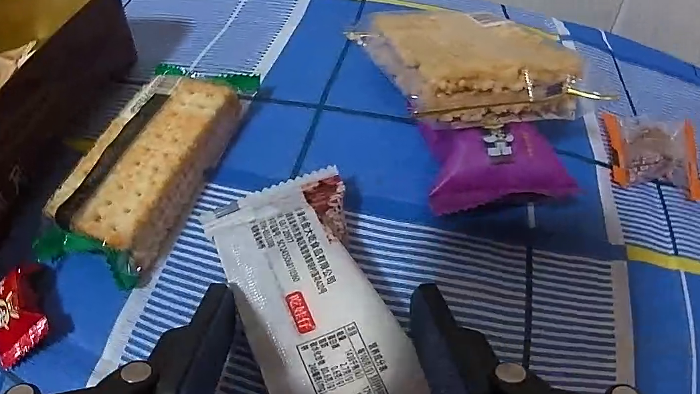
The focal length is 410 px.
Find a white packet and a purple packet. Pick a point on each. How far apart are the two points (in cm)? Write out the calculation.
White packet: at (324, 318), depth ≈ 11.1 cm
Purple packet: at (498, 163), depth ≈ 12.9 cm
Difference in the image plane ≈ 7.4 cm
Depth difference = 12.9 - 11.1 = 1.8 cm
Distance = sqrt(difference in the image plane^2 + depth difference^2) = sqrt(7.4^2 + 1.8^2) = 7.6 cm
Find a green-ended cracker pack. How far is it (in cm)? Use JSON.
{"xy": [150, 163], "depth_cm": 14.5}
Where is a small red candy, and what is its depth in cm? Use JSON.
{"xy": [20, 318], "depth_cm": 11.0}
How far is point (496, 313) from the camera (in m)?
0.12
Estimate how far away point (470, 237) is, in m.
0.14
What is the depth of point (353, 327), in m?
0.11
